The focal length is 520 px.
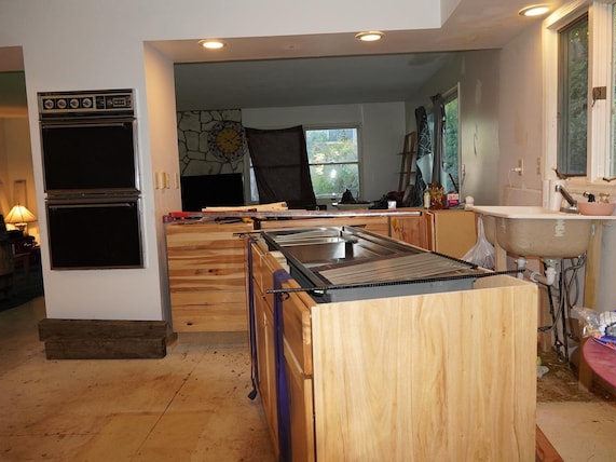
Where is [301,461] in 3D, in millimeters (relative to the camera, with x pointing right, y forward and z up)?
(-17, 1415, -631)

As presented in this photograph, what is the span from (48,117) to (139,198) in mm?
750

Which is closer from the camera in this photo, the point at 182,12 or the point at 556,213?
the point at 556,213

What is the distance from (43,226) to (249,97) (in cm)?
418

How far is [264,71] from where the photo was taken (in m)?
5.41

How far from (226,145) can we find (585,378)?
654cm

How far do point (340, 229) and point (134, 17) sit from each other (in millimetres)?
1891

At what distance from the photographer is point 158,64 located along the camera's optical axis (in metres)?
3.50

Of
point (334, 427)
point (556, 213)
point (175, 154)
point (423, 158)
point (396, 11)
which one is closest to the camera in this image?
point (334, 427)

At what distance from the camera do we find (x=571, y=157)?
2.91 m

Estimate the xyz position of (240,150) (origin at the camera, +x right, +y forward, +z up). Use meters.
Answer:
(-1.06, 8.13, 1.26)

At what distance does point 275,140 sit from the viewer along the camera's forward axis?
8.03 meters

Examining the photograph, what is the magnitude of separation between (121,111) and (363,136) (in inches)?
206

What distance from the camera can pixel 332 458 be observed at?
3.92 feet

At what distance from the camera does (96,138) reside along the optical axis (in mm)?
3284

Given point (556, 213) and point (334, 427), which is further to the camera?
point (556, 213)

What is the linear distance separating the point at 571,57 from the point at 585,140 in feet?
1.64

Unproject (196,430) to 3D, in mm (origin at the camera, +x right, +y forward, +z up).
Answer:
(-508, 2373, -911)

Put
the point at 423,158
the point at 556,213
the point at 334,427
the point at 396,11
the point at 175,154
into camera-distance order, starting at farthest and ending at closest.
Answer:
the point at 423,158, the point at 175,154, the point at 396,11, the point at 556,213, the point at 334,427

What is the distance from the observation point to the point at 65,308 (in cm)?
347

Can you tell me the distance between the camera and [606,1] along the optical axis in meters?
2.43

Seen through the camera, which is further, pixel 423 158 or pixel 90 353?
pixel 423 158

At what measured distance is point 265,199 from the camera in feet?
26.3
